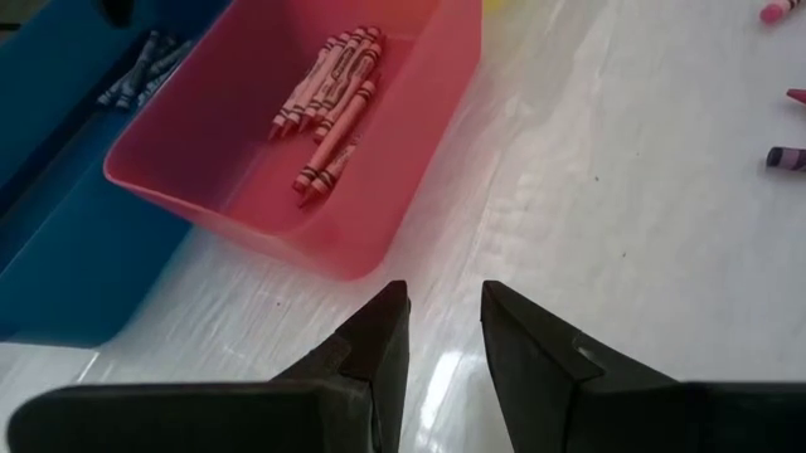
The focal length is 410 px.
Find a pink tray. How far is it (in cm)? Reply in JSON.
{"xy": [378, 189], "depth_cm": 16.8}
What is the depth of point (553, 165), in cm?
20.0
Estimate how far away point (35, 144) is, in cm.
31.8
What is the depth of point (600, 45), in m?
0.230
